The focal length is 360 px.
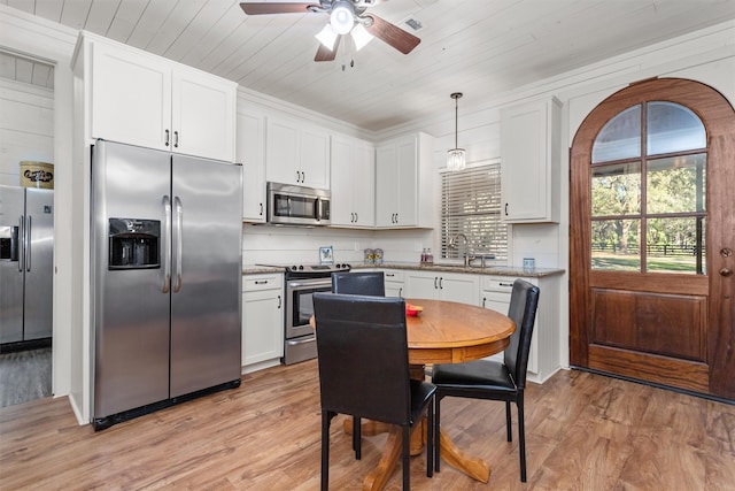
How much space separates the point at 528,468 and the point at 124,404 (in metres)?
2.48

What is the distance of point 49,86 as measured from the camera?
3.71m

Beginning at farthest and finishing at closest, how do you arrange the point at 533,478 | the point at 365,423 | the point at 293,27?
the point at 293,27, the point at 365,423, the point at 533,478

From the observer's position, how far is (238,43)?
2.93m

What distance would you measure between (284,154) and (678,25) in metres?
3.45

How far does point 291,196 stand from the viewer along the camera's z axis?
3.77 meters

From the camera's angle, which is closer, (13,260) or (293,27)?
(293,27)

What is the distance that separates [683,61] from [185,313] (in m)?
4.29

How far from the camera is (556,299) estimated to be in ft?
11.1

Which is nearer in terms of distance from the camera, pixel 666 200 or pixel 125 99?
pixel 125 99

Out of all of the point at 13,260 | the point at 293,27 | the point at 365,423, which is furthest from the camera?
the point at 13,260

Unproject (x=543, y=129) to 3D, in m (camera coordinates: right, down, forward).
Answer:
(1.61, -1.06, 3.30)

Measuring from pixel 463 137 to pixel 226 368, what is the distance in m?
3.46

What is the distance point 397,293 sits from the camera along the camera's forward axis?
13.6ft

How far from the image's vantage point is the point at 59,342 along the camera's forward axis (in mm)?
2750

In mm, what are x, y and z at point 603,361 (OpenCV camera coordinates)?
(2111, 1037, 3227)

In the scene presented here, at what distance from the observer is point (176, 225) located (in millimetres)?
2531

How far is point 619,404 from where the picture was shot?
8.69 ft

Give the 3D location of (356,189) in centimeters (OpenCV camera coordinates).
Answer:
(-14, -70, 450)

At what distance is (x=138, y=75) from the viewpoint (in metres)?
2.48

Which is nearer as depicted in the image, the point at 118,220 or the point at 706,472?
the point at 706,472

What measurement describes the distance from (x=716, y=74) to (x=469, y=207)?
2243 mm

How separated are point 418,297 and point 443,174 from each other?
1595 mm
